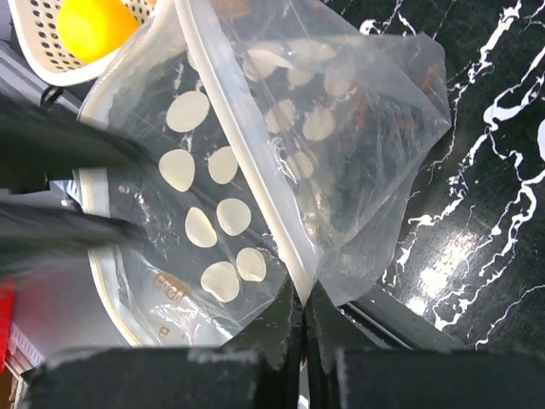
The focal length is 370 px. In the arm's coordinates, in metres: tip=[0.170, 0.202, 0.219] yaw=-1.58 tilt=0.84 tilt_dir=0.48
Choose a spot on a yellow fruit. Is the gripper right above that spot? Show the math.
Yellow fruit: pixel (90, 24)
Spot straight below the gripper: (415, 222)
Gap right in the image ≈ -0.309 m
Gap up in the image ≈ 0.196 m
Image right, in the arm's axes = (cos(yaw), sin(yaw)) = (cos(-1.58), sin(-1.58)) = (-0.009, -1.000)
Image up, in the arm's axes = (-sin(yaw), cos(yaw)) = (1.000, -0.009)
Move = gap right × image right + gap up × image up = -0.309 × (-0.009, -1.000) + 0.196 × (1.000, -0.009) = (0.199, 0.307) m
Goal = tip + move = (0.170, 0.202) + (0.199, 0.307) = (0.369, 0.509) m
Length of the move = √(0.199² + 0.307²) = 0.366 m
Lined up (within 0.02 m)? 0.366 ≥ 0.02, so no
